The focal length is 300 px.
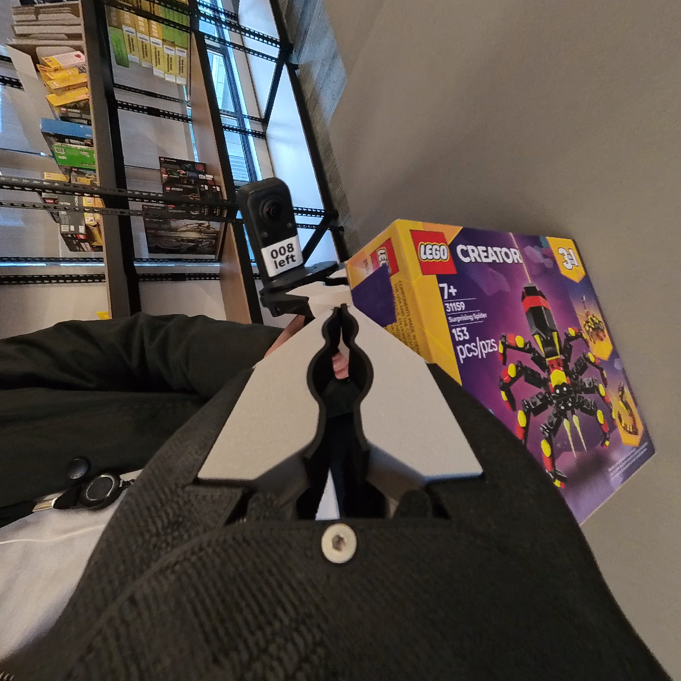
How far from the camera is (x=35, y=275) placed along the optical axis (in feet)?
5.205

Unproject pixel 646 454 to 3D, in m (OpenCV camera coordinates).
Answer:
(0.170, 0.063, 0.163)

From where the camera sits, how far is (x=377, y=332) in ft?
0.370

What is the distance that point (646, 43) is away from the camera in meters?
0.154

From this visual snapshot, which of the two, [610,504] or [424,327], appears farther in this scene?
[610,504]

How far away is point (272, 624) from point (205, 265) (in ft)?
7.304

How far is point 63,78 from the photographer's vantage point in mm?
1470

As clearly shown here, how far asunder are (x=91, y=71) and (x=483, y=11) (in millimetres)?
2024

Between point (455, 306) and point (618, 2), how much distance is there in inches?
8.35

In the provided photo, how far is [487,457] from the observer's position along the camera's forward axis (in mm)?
68

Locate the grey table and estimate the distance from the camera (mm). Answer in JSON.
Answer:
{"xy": [526, 98], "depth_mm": 206}

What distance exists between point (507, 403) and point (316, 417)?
83 mm

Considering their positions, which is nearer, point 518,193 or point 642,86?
point 642,86

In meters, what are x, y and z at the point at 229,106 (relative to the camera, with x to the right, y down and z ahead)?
(-0.954, -2.036, 2.560)

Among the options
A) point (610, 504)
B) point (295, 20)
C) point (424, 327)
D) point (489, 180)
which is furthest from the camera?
point (295, 20)

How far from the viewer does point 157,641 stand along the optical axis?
4.1 centimetres

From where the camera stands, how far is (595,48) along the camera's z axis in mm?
172

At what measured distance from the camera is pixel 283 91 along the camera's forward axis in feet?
6.939
